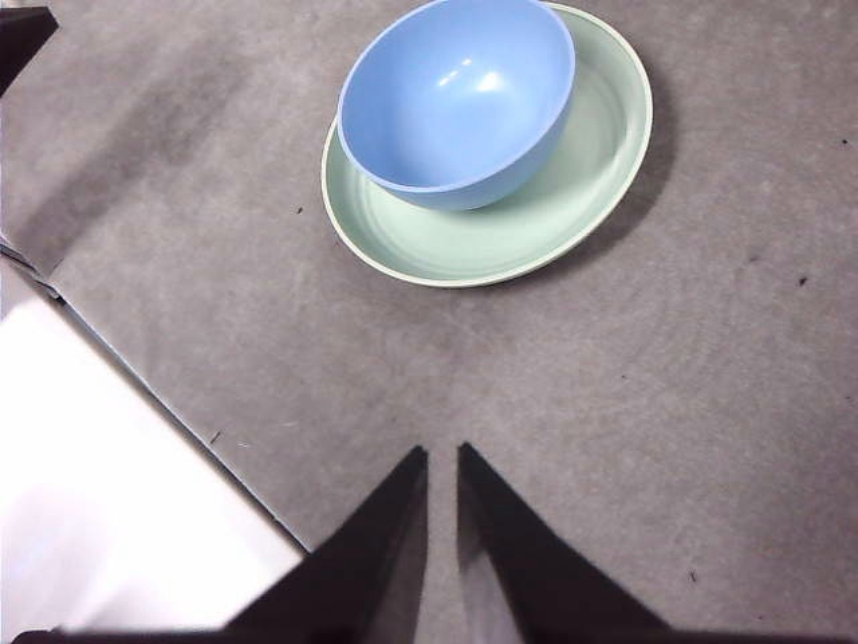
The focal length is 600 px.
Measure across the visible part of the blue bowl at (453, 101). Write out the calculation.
Physical size ≈ 13.1 cm
Edges: (339, 104), (569, 104)
Size in pixels = 569 - 339 = 230 px
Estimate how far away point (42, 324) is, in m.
0.45
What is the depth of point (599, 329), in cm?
31.5
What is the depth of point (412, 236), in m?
0.37
